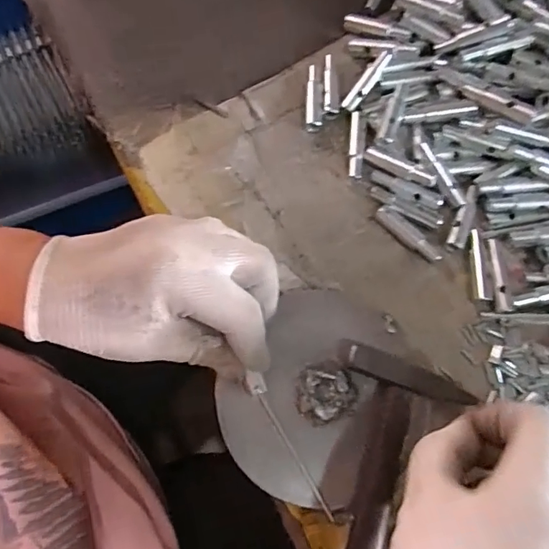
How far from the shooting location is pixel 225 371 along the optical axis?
27.8 cm

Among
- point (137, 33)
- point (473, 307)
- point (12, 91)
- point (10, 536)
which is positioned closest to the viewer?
point (10, 536)

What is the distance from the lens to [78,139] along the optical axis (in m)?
0.633

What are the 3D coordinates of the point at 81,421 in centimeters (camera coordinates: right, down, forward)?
(-13.9, 10.6, 35.1)

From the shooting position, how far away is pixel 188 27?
506mm

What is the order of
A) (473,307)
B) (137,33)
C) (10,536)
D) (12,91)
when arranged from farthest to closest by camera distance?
1. (12,91)
2. (137,33)
3. (473,307)
4. (10,536)

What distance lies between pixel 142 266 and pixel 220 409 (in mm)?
101

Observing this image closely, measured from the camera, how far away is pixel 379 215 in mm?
340

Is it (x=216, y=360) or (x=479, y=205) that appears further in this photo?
(x=479, y=205)

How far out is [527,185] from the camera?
33.2cm

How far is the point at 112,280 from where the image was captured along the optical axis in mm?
240

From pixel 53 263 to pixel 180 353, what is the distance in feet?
0.264

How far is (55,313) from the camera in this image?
0.245 metres

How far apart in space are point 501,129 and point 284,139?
0.149m

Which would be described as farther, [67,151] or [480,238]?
[67,151]

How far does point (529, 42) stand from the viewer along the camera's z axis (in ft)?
1.107

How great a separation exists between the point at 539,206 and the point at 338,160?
0.138 m

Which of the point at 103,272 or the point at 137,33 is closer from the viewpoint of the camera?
the point at 103,272

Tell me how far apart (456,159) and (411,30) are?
4.05 inches

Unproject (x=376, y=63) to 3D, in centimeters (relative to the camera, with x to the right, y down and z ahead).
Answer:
(7.5, -15.4, 35.6)

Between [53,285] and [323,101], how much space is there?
0.224 metres

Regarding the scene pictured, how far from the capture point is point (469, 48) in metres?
0.348

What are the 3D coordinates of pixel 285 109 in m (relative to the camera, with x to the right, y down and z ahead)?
(0.008, -0.119, 0.352)
